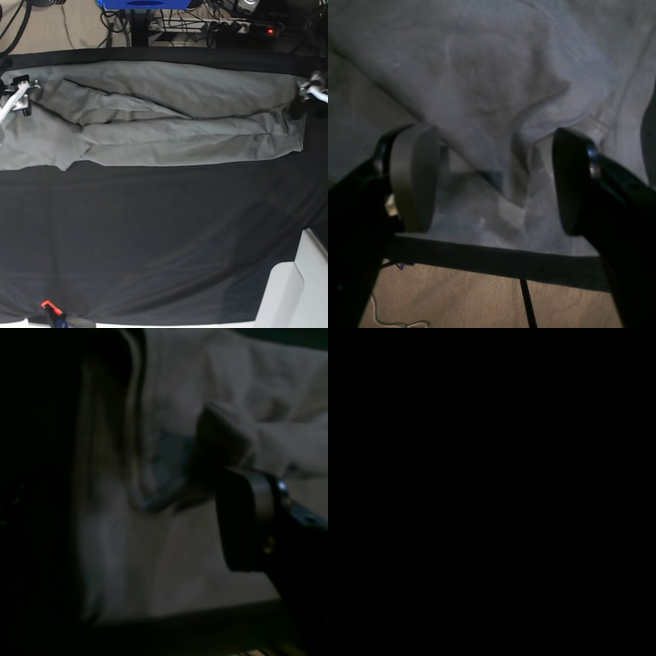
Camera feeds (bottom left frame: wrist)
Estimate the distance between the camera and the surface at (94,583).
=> It's 5.4 in away.
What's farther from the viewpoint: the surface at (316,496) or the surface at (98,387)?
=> The more distant is the surface at (316,496).
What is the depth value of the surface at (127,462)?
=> It's about 5.6 in away.
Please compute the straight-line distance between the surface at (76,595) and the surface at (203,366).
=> My estimate is 5.6 in.
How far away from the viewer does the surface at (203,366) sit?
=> Roughly 5.3 in from the viewpoint.
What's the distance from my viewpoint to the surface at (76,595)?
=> Roughly 5.2 in from the viewpoint.
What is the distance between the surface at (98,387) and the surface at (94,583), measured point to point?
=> Looks like 4.4 in.
